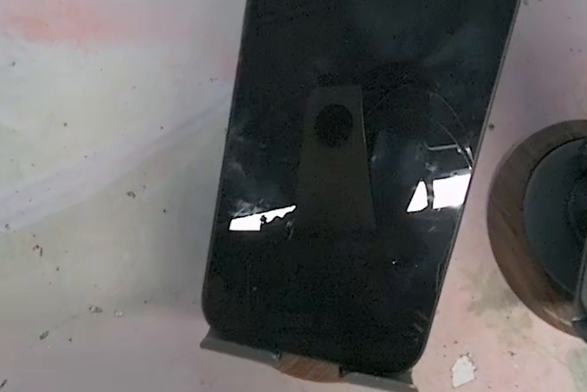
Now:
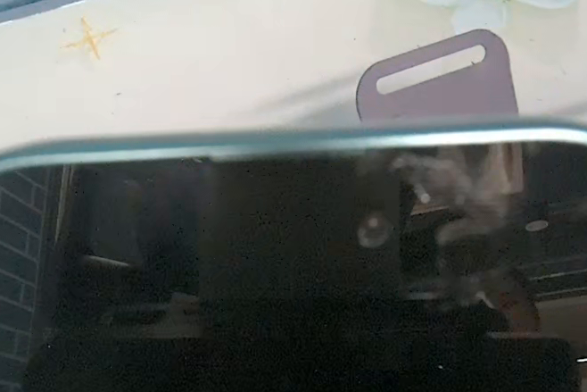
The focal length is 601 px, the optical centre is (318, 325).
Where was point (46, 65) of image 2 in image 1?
out of view
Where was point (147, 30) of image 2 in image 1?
out of view
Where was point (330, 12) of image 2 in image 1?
out of view
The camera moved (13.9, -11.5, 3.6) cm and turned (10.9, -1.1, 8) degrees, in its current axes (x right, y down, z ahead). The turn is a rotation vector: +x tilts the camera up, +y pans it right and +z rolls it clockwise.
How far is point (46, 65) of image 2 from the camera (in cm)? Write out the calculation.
Same point in image 1: out of view, so can't triangulate
Estimated depth ≈ 35.5 cm
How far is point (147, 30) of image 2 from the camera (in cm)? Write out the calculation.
Same point in image 1: out of view, so can't triangulate
Estimated depth ≈ 36.9 cm
